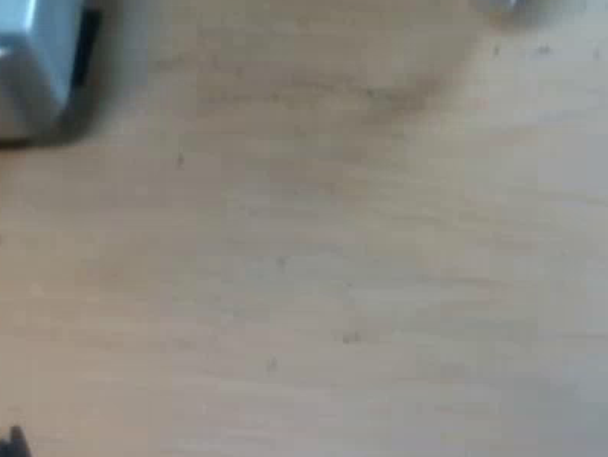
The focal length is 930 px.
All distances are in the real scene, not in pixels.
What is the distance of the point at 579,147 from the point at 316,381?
4.94 inches

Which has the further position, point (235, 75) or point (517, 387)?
point (235, 75)

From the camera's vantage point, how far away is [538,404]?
0.294 m

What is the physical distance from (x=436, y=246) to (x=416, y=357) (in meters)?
0.041

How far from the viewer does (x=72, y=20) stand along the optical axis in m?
0.359

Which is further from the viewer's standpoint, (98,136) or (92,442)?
(98,136)

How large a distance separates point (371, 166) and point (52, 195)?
0.119m

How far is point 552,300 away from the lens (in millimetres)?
307

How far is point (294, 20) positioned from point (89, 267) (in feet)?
0.405

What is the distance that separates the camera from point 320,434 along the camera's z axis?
30.2 centimetres

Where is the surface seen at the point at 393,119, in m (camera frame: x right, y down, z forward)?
(0.033, -0.040, 0.346)

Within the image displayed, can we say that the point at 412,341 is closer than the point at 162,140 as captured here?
Yes

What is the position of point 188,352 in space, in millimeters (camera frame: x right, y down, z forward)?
(-40, 43, 322)

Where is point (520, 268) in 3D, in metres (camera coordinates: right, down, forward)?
(0.074, 0.014, 0.314)

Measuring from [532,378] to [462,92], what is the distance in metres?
0.112

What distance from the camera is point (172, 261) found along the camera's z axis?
0.338 m

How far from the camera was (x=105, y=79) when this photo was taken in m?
0.375

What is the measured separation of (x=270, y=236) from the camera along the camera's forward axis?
335 mm

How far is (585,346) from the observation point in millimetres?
299

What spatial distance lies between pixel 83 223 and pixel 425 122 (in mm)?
131

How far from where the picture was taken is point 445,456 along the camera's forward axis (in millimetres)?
292
